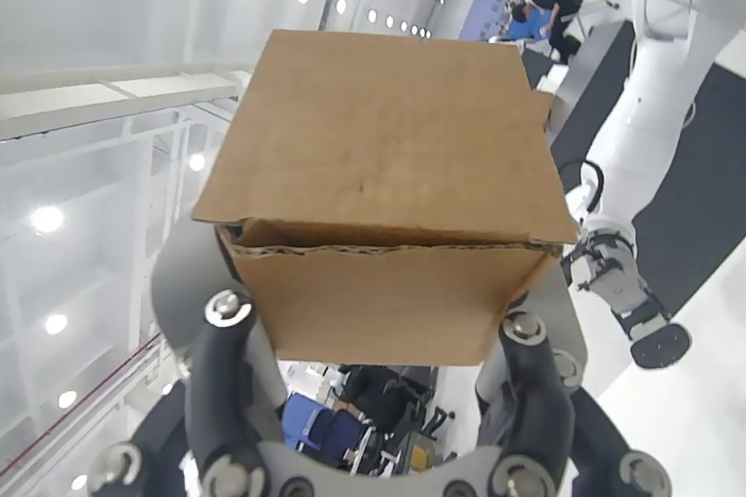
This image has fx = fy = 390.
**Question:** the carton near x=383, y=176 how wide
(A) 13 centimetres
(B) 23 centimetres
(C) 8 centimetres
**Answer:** C

